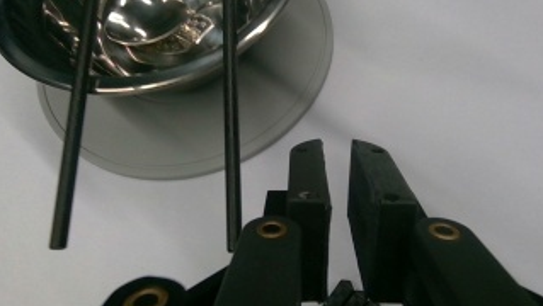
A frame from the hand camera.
range the spot at (264, 230) to the spoon at (140, 22): 6.7 inches
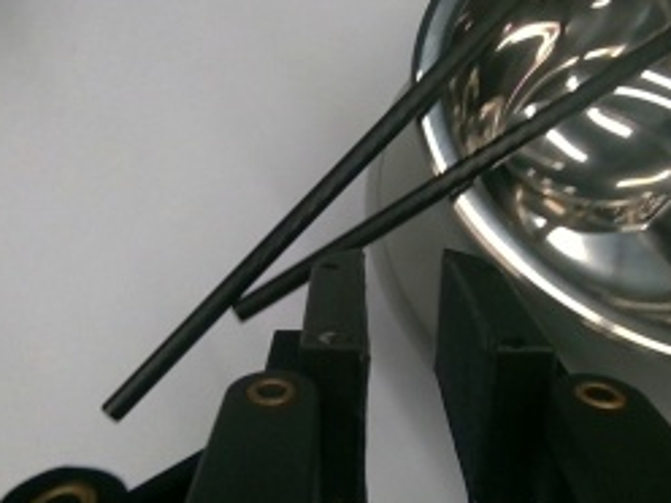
range the spot at (31, 269) to the spot at (396, 63): 5.4 inches
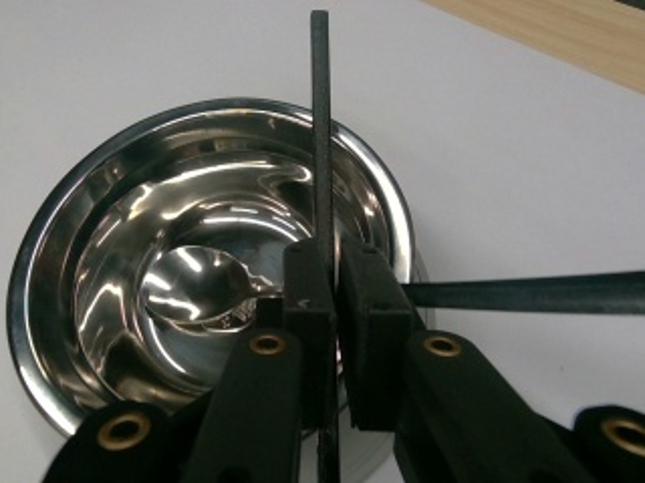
range the spot at (355, 198) to the spot at (101, 278): 4.1 inches
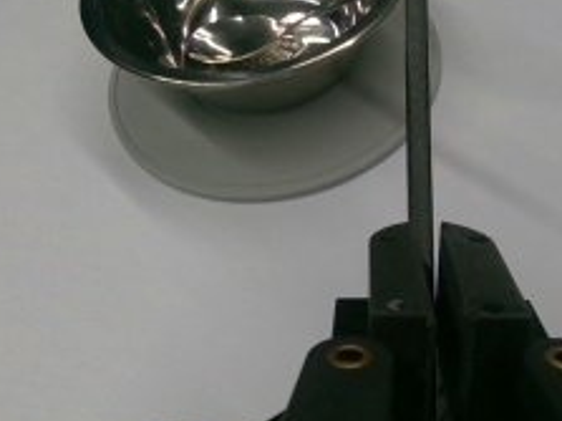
range the spot at (512, 346) to the flat round grey mat at (255, 149): 7.2 inches
